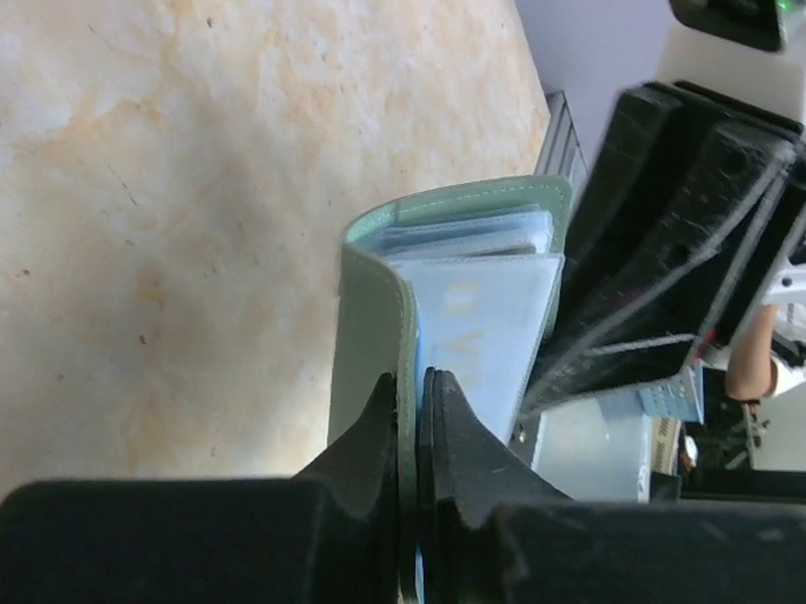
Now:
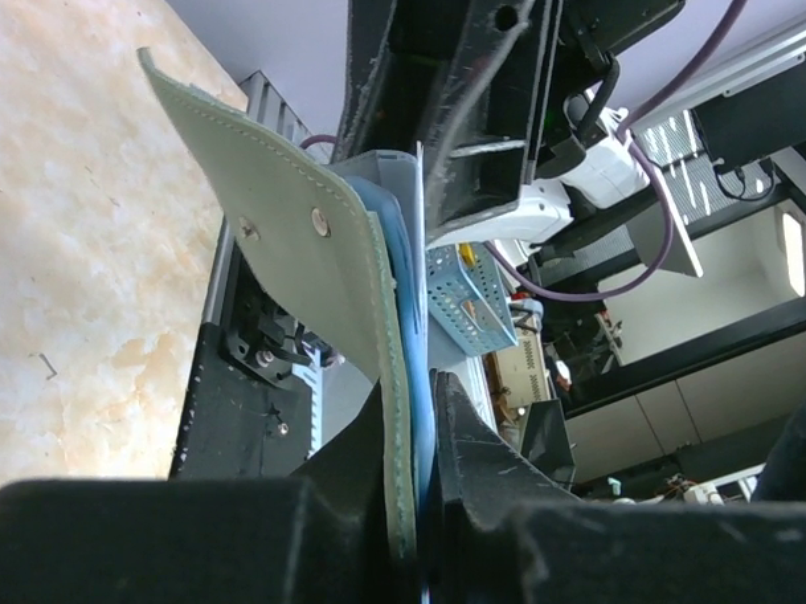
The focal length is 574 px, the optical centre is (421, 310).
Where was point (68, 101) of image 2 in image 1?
[452, 100]
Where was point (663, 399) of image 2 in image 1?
hidden
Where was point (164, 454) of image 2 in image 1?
hidden
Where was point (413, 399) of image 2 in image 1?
moved
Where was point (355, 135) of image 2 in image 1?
moved
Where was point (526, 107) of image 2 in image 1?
moved
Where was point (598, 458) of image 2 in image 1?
hidden
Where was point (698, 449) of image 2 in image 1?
out of view
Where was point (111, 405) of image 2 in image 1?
hidden
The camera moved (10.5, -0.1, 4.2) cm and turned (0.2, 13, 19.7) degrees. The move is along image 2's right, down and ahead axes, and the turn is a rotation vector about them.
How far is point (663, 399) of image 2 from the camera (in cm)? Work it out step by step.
In image 1: hidden, so can't triangulate
Depth by eye ≈ 411.2 cm
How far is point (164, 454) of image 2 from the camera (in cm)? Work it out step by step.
In image 1: hidden, so can't triangulate
Depth by eye ≈ 32.0 cm
